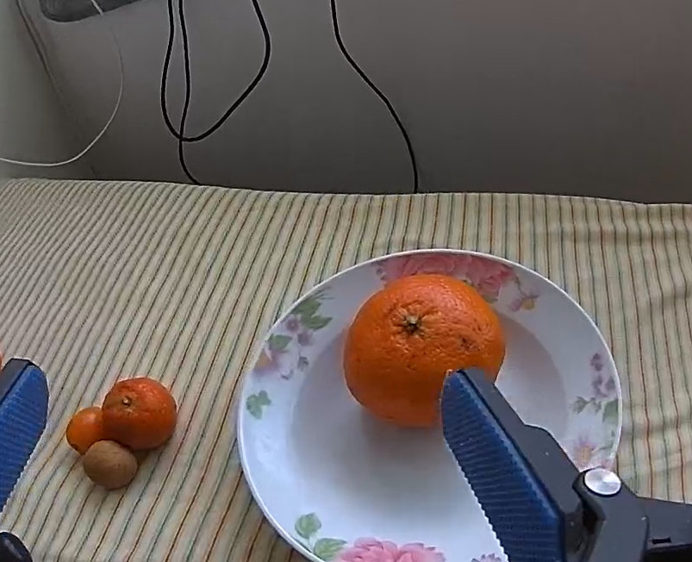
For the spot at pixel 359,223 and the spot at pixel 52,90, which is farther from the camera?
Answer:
the spot at pixel 52,90
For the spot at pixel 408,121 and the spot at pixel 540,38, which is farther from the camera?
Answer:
the spot at pixel 408,121
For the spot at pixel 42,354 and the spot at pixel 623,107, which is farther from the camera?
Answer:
the spot at pixel 623,107
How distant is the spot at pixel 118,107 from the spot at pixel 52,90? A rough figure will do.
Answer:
111 mm
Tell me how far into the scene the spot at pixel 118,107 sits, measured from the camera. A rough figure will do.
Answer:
537 mm
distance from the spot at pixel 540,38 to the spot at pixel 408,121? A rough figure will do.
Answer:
153 mm
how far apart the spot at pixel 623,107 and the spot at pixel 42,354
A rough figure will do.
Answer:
524 mm
